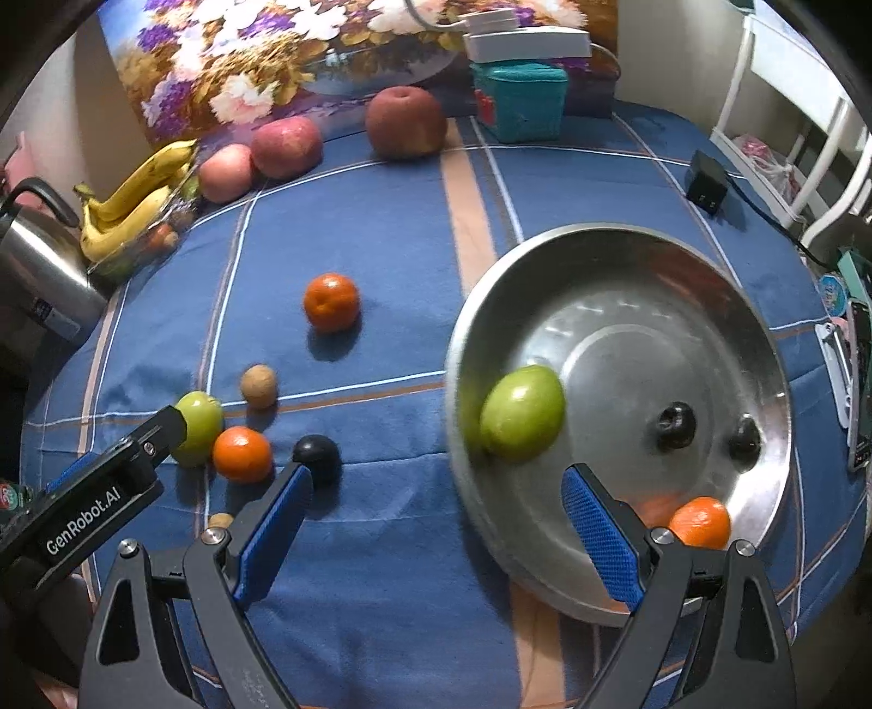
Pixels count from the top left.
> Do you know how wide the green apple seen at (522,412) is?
around 38 mm
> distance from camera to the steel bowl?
around 190 mm
